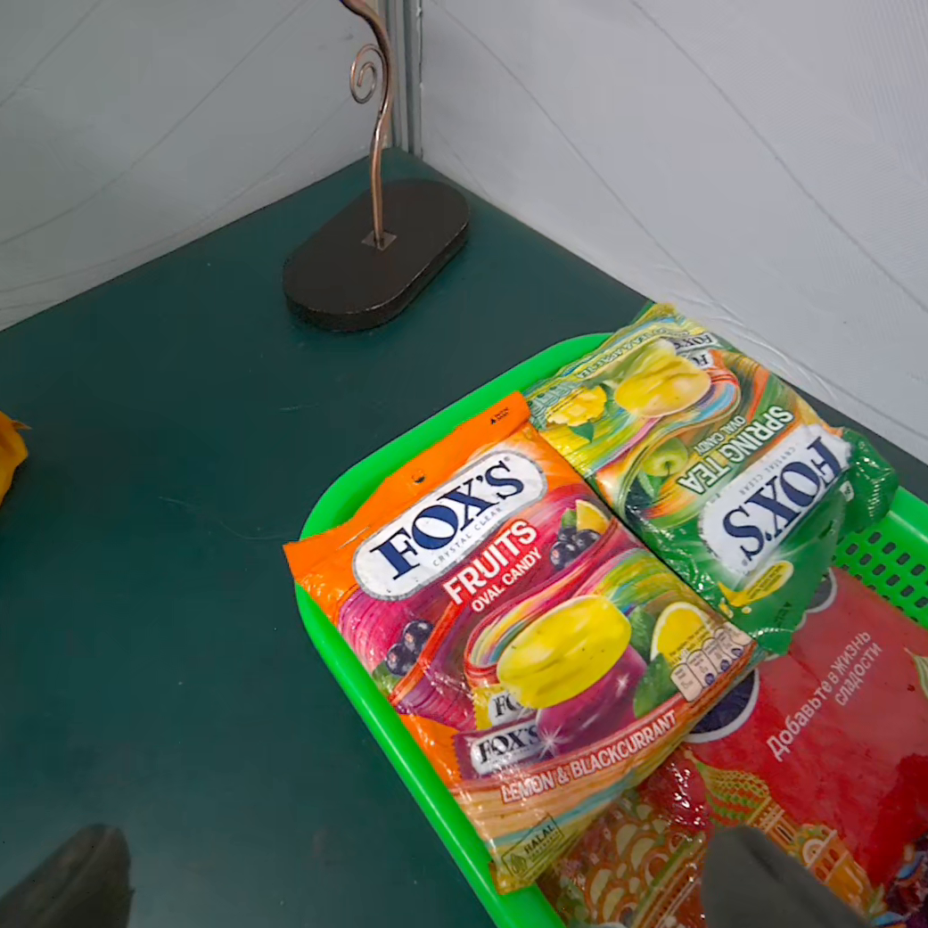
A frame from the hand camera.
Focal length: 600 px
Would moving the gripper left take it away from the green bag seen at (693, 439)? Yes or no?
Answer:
Yes
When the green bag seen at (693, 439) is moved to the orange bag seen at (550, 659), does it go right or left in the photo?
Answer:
Left
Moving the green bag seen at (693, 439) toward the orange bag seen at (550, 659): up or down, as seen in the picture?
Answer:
Down
